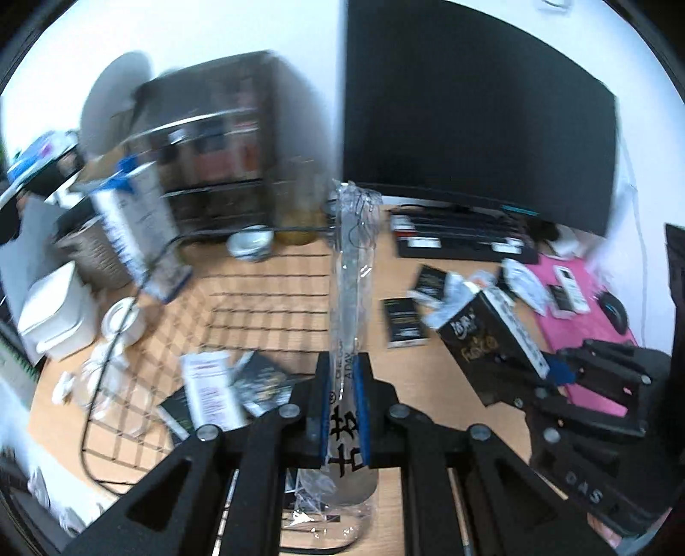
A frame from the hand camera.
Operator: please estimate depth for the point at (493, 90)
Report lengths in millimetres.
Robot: about 223 millimetres
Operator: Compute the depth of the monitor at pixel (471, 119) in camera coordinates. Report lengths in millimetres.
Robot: about 253 millimetres
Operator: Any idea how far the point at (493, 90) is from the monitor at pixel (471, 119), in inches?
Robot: about 2.4 inches
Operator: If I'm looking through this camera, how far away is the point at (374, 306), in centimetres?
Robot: about 35.0 centimetres
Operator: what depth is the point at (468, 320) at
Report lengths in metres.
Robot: about 0.132 metres
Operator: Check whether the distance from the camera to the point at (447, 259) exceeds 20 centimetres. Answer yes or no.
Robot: yes
